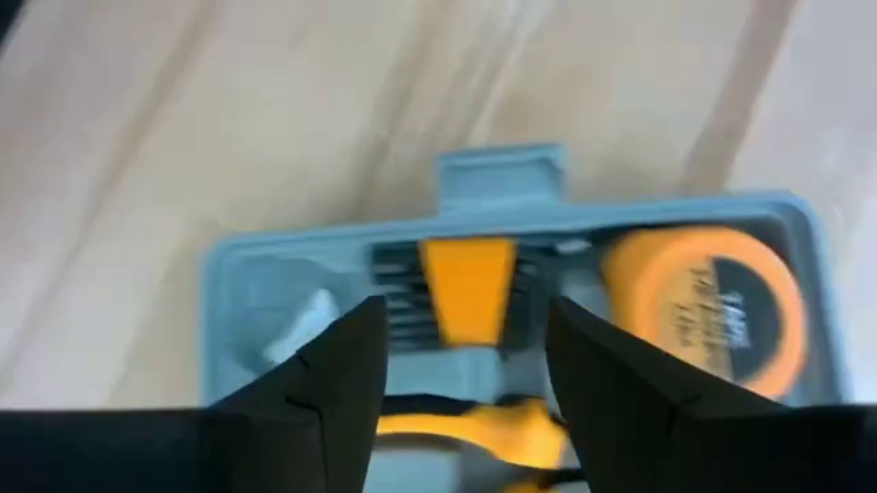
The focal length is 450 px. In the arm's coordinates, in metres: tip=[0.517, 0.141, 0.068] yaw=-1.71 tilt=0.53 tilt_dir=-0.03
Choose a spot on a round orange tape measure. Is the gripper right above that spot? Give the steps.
Round orange tape measure: pixel (705, 293)
Where the gripper would land: (479, 322)
Offset right in the image ~ 0.069 m
Offset up in the image ~ 0.009 m
Image right, in the arm's axes = (cos(yaw), sin(yaw)) = (cos(-1.71), sin(-1.71)) = (-0.139, -0.990)
Image up, in the arm's axes = (-sin(yaw), cos(yaw)) = (0.990, -0.139)
Move = offset right * image right + offset up * image up = 0.069 * (-0.139, -0.990) + 0.009 * (0.990, -0.139) = (-0.001, -0.070) m
Goal = tip + move = (0.517, 0.141) + (-0.001, -0.070) = (0.516, 0.071) m
Length of the move = sqrt((-0.001)**2 + (-0.070)**2) = 0.070 m
Lined up (within 0.02 m)? 0.070 >= 0.02, so no
